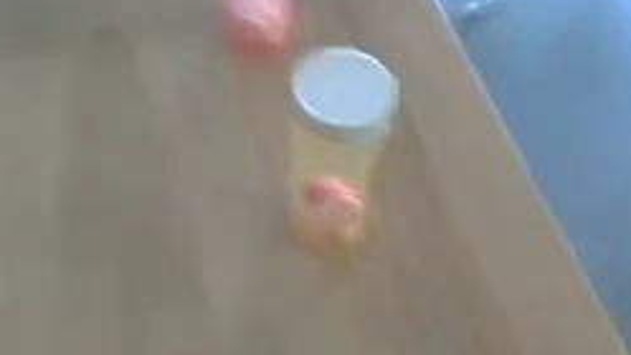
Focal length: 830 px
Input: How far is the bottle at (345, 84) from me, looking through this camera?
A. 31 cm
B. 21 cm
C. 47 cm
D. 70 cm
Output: B.
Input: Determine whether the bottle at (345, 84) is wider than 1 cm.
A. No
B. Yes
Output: B.
